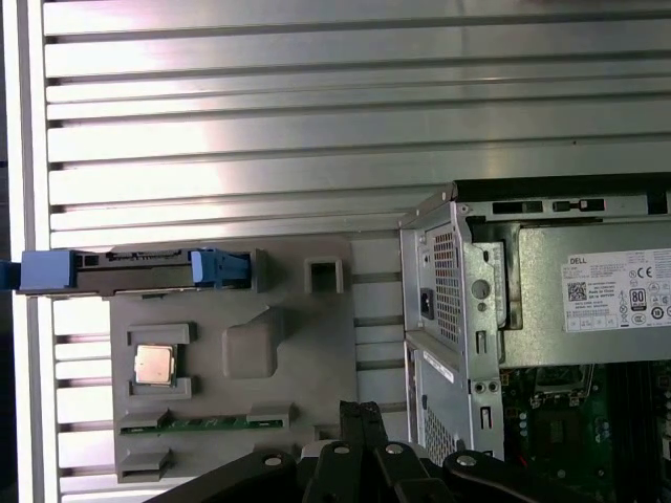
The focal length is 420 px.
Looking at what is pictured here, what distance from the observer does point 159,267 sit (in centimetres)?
22.4

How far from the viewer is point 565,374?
357 mm

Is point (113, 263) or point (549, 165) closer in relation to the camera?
point (113, 263)

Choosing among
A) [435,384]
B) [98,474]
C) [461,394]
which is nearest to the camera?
[461,394]

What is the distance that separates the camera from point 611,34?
393 millimetres

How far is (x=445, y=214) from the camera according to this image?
0.26 meters

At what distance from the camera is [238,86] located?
0.39 metres

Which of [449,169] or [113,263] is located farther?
[449,169]

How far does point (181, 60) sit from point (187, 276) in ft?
0.85

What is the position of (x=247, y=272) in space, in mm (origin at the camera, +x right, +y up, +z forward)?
(-70, -13, 331)

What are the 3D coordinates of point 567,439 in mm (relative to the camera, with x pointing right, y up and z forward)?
(204, -161, 361)

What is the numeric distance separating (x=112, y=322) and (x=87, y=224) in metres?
0.09

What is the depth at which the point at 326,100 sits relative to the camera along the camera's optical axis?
386 millimetres

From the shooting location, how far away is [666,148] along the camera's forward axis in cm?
39.1

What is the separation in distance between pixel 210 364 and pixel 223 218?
0.13m

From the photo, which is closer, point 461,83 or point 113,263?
point 113,263

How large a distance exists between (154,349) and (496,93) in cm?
38.8

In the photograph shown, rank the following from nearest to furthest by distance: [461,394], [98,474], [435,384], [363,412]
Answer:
[363,412] < [461,394] < [435,384] < [98,474]

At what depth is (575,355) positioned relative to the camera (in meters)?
0.22

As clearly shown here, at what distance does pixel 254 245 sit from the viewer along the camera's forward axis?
1.233ft

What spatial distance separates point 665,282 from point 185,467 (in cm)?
38.6

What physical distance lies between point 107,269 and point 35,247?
0.22 m

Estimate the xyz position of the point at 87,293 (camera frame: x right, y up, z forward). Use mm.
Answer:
(-138, -21, 228)
